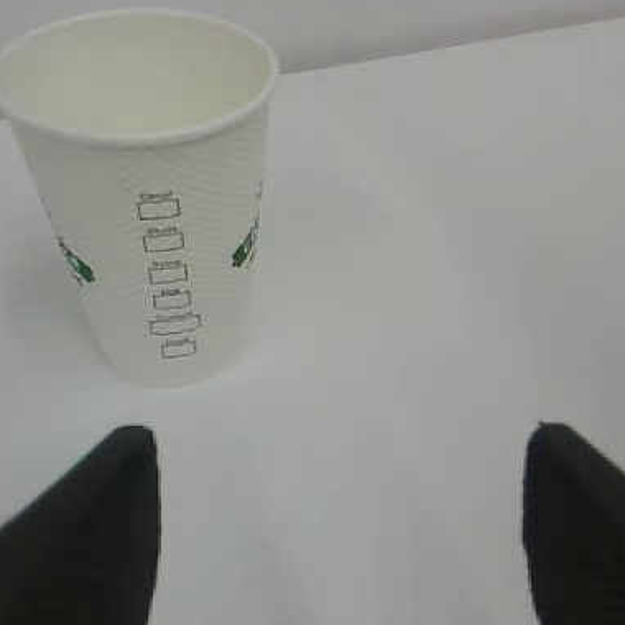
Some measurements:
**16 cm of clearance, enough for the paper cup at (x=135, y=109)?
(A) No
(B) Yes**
B

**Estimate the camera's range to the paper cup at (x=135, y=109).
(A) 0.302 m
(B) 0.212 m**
A

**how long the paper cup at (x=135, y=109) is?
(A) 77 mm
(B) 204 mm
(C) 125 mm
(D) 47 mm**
C

